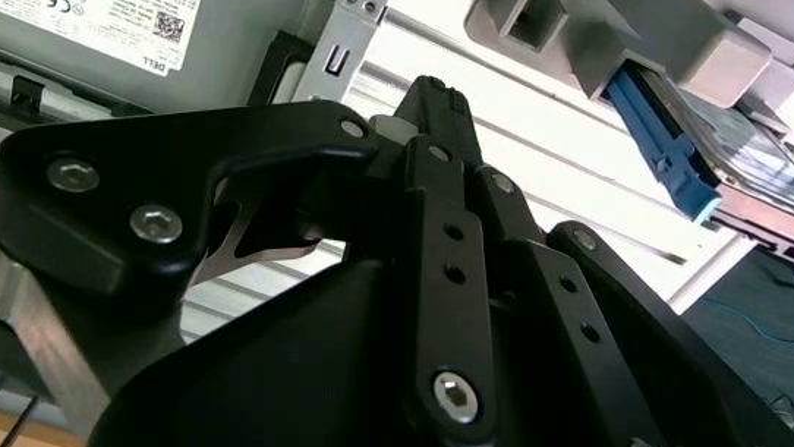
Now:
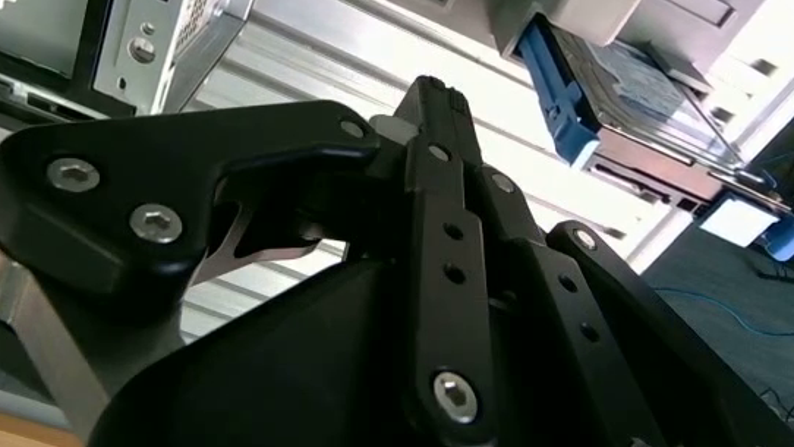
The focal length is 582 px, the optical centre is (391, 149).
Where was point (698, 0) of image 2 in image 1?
[775, 43]
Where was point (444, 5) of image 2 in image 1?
[539, 51]
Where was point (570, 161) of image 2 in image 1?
[691, 216]
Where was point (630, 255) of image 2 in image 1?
[690, 280]
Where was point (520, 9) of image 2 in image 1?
[609, 55]
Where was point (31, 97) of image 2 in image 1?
hidden
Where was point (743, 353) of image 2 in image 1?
[758, 360]
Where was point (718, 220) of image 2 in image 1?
out of view
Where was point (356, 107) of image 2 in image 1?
hidden
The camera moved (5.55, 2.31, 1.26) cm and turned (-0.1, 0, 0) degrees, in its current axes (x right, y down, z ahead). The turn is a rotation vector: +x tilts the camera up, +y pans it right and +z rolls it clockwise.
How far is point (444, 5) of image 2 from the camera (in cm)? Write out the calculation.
In image 1: (539, 51)
Lens distortion: small
Corrected for the turn = (539, 51) rotated by (0.1, 0, 0) degrees = (539, 50)
Disparity in x = 539 - 444 = 95 px
Pixels from centre = 539 - 391 = 148 px
Depth = (focal length · move right - pixels from centre · move ahead) / disparity = (582 · 5.55 - 148 · 1.26) / 95 = (3230.1 - 186.48) / 95 = 3043.62 / 95 = 32.0 cm
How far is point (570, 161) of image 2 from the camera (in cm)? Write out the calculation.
In image 1: (691, 216)
Lens distortion: small
Corrected for the turn = (691, 216) rotated by (0.1, 0, 0) degrees = (691, 215)
Disparity in x = 691 - 570 = 121 px
Pixels from centre = 691 - 391 = 300 px
Depth = (focal length · move right - pixels from centre · move ahead) / disparity = (582 · 5.55 - 300 · 1.26) / 121 = (3230.1 - 378) / 121 = 2852.1 / 121 = 23.6 cm
